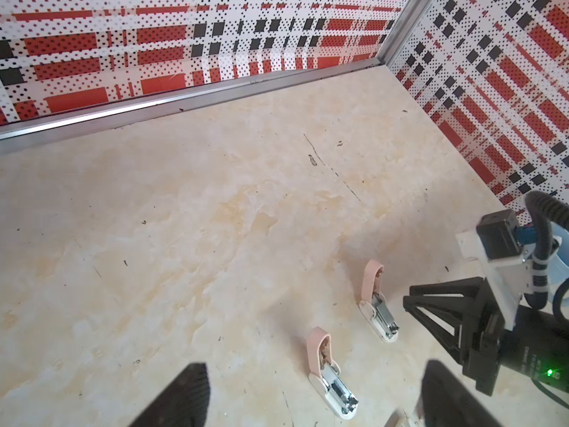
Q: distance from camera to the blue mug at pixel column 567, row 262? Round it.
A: 19 in
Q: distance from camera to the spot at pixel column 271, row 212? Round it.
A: 17 in
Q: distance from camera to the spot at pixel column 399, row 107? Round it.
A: 26 in
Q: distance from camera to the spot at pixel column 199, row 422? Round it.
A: 4 in
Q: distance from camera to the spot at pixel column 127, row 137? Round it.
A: 16 in
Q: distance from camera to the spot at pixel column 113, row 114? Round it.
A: 18 in
